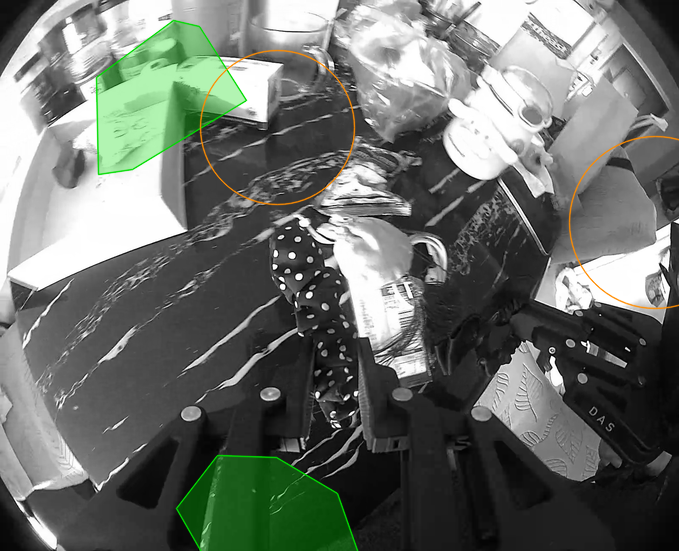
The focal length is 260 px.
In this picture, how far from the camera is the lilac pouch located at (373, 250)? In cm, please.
19.4 cm
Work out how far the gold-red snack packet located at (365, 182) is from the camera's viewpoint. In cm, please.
21.3 cm
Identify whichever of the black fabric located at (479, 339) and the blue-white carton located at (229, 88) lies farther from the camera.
the blue-white carton
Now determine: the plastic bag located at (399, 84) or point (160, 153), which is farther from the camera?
the plastic bag located at (399, 84)
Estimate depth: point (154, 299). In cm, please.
18.6 cm
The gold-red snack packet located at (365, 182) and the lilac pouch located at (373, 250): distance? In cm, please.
6.3 cm
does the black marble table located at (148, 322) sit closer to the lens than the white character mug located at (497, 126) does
yes
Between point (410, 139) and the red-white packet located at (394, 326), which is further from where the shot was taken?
point (410, 139)
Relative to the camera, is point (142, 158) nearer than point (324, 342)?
no
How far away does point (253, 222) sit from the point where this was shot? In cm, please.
22.5 cm
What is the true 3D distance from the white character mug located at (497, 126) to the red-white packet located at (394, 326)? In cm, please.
23.9 cm
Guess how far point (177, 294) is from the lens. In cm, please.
19.3 cm
